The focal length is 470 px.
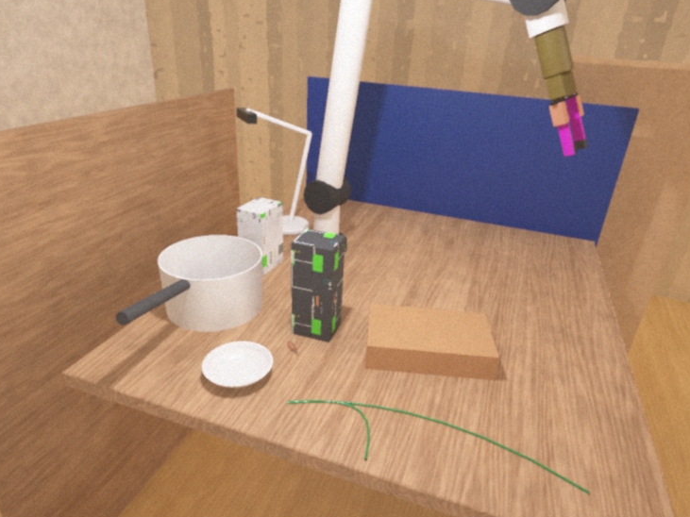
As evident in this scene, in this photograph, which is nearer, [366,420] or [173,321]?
[366,420]

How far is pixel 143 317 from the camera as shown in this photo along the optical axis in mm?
948

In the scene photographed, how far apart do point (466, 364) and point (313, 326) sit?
0.939ft

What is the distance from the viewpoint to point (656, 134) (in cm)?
151.6

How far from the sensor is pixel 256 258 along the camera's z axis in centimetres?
101.5

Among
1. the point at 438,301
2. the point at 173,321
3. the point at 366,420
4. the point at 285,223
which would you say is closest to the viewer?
the point at 366,420

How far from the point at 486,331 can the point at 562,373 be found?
0.498 ft

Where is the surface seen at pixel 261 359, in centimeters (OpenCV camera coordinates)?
(-14.5, 17.8, 83.1)

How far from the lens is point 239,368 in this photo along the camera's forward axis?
2.688 feet

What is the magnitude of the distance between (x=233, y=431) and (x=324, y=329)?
25.5cm

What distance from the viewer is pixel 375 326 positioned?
86.7 centimetres

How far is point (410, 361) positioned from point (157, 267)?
914 mm

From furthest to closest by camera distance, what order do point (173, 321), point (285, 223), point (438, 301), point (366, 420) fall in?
point (285, 223), point (438, 301), point (173, 321), point (366, 420)

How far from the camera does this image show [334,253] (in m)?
0.825

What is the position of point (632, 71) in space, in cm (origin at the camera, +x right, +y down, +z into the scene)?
(90.3, -58.7, 146.9)

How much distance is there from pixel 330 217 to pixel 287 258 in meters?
0.152

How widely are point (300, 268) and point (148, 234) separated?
70.6 cm

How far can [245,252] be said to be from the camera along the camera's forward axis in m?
1.036

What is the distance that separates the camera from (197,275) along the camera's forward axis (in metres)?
1.057

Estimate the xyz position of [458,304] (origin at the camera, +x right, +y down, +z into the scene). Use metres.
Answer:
(0.251, 0.102, 1.048)

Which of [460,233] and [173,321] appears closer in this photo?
[173,321]

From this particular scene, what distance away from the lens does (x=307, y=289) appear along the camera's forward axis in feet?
2.836
